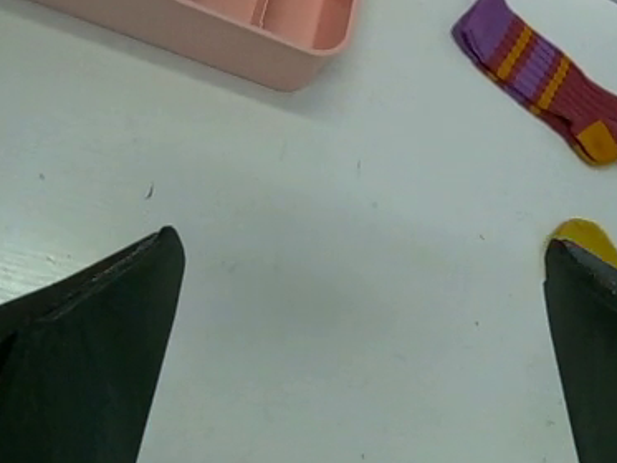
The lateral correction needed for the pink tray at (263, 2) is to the left.
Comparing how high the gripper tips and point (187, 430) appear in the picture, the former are higher.
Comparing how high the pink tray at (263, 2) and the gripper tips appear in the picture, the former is higher.
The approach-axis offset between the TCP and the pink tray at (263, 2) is 33.8 centimeters.
